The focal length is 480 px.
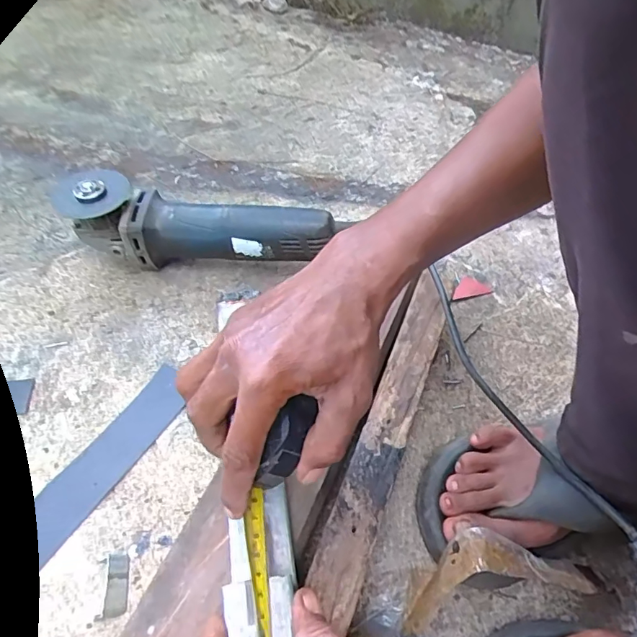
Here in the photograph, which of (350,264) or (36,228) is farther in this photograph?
(36,228)

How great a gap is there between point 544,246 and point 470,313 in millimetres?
149

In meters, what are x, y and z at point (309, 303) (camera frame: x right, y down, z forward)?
(-0.005, -0.008, 0.261)

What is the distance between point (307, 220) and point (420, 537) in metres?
0.31

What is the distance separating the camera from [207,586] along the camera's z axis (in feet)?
0.97

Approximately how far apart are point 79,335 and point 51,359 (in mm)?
33

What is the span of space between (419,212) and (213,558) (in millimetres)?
251

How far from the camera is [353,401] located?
10.01 inches

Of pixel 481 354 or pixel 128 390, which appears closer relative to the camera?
pixel 128 390

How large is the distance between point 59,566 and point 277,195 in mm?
439

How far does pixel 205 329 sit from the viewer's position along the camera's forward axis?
47.7cm

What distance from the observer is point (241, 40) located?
32.54 inches

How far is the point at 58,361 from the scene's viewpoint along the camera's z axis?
1.461 ft

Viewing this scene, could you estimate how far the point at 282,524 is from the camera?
0.30 metres

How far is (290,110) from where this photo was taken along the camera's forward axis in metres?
0.71

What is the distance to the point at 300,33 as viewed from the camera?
2.763 feet

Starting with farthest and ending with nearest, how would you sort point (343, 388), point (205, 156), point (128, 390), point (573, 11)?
point (205, 156)
point (128, 390)
point (343, 388)
point (573, 11)

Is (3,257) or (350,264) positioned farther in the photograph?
(3,257)

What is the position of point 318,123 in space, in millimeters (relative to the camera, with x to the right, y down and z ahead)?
(1, -284, 693)

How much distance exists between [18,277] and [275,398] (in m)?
0.40

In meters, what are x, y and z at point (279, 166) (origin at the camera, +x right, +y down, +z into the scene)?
(-0.052, -0.201, 0.630)

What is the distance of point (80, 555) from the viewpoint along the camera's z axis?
0.35m

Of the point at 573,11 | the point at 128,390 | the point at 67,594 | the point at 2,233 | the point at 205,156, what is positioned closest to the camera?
the point at 573,11
